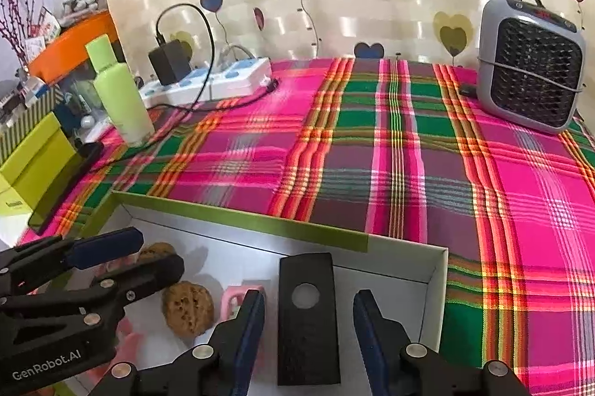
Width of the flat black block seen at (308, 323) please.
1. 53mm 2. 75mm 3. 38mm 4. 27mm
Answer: 4. 27mm
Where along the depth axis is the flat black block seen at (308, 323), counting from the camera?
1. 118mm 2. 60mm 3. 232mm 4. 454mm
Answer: 1. 118mm
